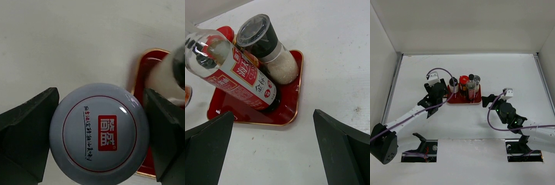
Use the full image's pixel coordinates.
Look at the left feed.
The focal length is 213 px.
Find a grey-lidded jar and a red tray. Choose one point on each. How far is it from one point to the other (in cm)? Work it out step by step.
Grey-lidded jar: pixel (99, 141), depth ≈ 11.0 cm
Red tray: pixel (145, 66), depth ≈ 30.8 cm
Difference in the image plane ≈ 7.3 cm
Depth difference = 30.8 − 11.0 = 19.8 cm
Straight-line distance = √(difference in the image plane² + depth difference²) = √(7.3² + 19.8²) = 21.1 cm
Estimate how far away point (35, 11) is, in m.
0.314
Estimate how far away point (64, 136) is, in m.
0.112
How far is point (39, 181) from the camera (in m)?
0.112
